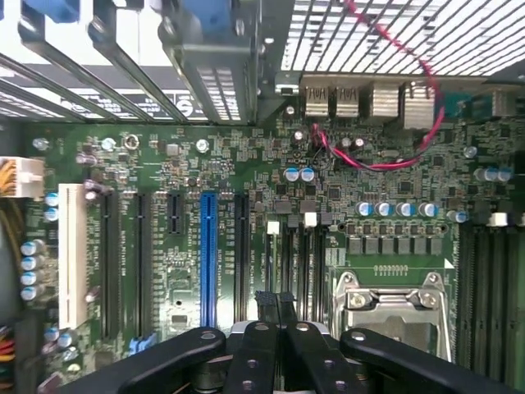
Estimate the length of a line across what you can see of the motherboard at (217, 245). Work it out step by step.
True span ≈ 27.1 cm
Endpoints: (25, 254), (460, 235)
Span in pixels = √((460 − 25)² + (254 − 235)²) = 435 px
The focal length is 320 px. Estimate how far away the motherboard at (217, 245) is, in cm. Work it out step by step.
Distance = focal length × true span / span in pixels = 320 × 27.1 / 435 = 19.9 cm
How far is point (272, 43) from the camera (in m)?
0.132
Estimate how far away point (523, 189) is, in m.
0.209
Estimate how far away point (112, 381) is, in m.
0.075
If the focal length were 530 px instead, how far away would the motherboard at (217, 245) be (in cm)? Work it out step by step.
Distance = focal length × true span / span in pixels = 530 × 27.1 / 435 = 33.0 cm
